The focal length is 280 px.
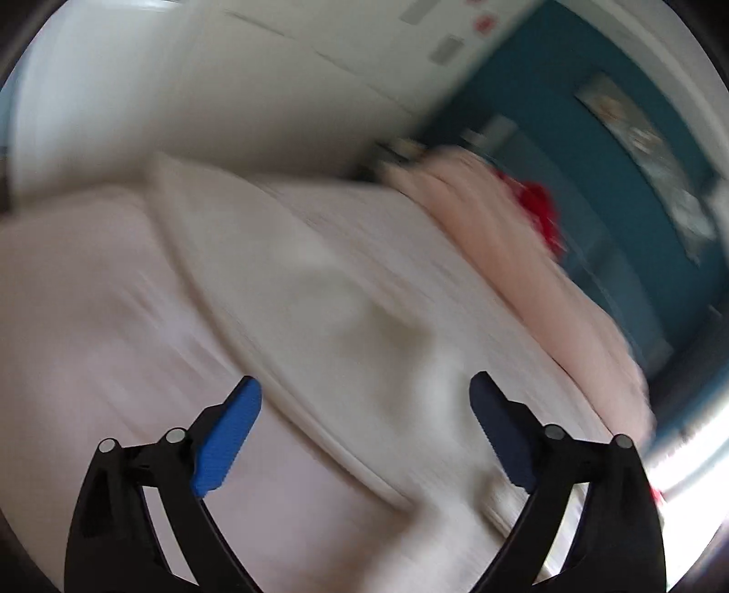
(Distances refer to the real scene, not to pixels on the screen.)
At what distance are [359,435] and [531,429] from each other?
0.401ft

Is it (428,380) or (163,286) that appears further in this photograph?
(428,380)

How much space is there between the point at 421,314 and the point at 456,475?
0.602 ft

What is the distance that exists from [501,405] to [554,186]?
172.9cm

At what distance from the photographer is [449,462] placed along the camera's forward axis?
19.1cm

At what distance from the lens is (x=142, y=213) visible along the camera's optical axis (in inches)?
6.02

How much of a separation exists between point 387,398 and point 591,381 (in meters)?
0.911

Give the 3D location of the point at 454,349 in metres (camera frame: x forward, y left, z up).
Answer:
(0.315, -0.108, -0.064)

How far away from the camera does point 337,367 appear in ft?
0.619

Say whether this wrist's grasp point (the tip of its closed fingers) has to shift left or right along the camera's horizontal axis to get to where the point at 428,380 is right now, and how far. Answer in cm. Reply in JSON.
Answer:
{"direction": "right", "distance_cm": 6.0}

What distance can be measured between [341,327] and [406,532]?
16.0 cm

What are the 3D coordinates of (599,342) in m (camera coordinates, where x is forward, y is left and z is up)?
(0.675, -0.796, -0.158)

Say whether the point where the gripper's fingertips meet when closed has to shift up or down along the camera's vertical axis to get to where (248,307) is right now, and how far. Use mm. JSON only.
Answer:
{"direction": "up", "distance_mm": 27}

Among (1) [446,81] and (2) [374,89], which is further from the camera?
(1) [446,81]

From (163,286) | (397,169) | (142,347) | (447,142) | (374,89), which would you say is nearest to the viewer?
(142,347)

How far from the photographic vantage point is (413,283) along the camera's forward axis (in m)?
0.356

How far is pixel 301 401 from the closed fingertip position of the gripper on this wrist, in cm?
5.1

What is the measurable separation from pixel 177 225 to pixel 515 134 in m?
1.787

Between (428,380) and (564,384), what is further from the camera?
(564,384)

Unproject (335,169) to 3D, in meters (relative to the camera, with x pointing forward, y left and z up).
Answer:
(1.413, 0.154, 0.695)

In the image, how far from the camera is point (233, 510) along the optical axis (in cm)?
8.8

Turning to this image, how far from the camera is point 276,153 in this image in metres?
1.024

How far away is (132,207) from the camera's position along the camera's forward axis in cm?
14.9

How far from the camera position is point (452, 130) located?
1526mm

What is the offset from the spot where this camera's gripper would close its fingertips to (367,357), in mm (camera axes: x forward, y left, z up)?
(83, -4, -14)

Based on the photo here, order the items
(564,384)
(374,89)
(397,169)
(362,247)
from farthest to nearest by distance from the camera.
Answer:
1. (374,89)
2. (397,169)
3. (564,384)
4. (362,247)

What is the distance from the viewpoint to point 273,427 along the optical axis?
0.132 m
